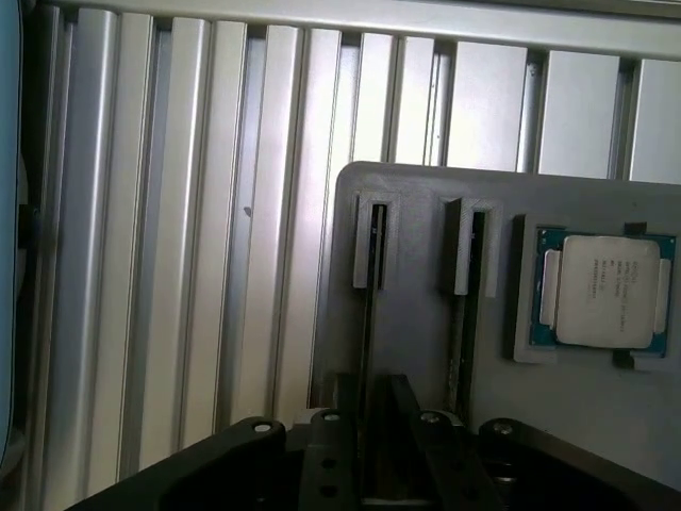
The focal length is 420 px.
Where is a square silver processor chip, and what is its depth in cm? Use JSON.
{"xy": [609, 272], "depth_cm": 15.8}
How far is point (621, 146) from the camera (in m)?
0.181
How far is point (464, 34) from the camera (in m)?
0.179
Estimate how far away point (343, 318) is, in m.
0.172
